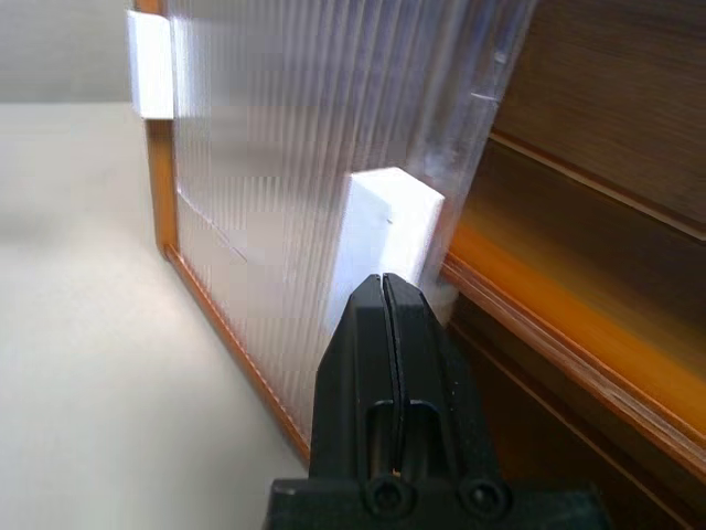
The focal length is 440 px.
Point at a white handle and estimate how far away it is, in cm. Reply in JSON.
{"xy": [380, 226], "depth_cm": 10.3}
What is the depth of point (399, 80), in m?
0.121
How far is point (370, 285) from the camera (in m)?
0.102
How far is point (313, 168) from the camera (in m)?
0.158
